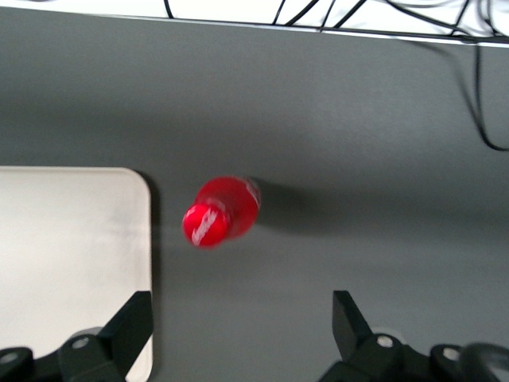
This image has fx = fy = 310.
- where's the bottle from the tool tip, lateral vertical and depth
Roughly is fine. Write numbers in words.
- Left by thirteen millimetres, up by thirty-five millimetres and forward by forty-eight millimetres
